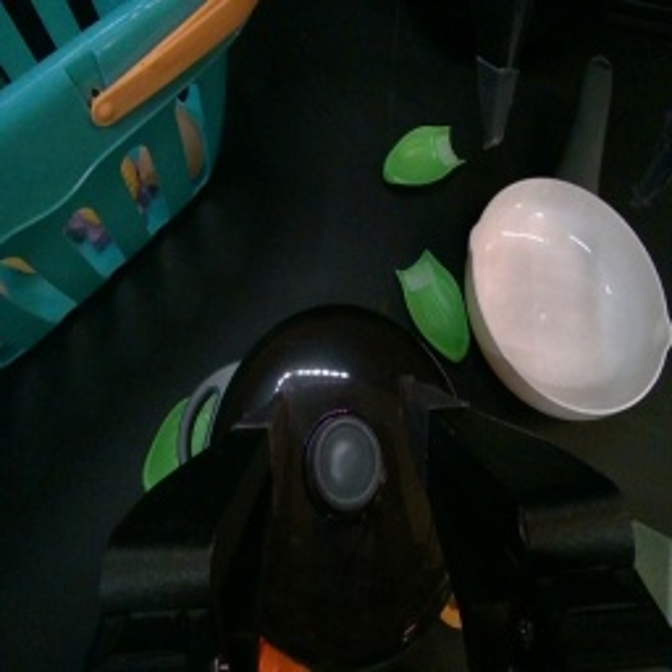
[request] The point at (452, 93) farther than the shiny black dome located at (342, 447) by? Round it. Don't use digits.
[reply] fifteen centimetres
[request] Looking at this photo, is the point at (402, 59) farther from the camera than the point at (69, 518)? Answer yes or no.
[reply] yes
[request] I need to know which of the point at (72, 507) and the point at (421, 248) is farther from the camera.
[reply] the point at (421, 248)
[request] How far back from the lens is the point at (597, 350)? Round it. Don't use digits.
[reply] twenty-five centimetres
[request] The shiny black dome located at (342, 447) and the point at (69, 518): distance? Round it. Don't use digits.
[reply] seventeen centimetres
[request] The point at (576, 321) is less than 48 centimetres from camera, true? Answer yes or no.
[reply] yes
[request] What is the true 3D distance from the point at (72, 507) to the point at (421, 248)? Round it. Don't use digits.
[reply] twenty-four centimetres
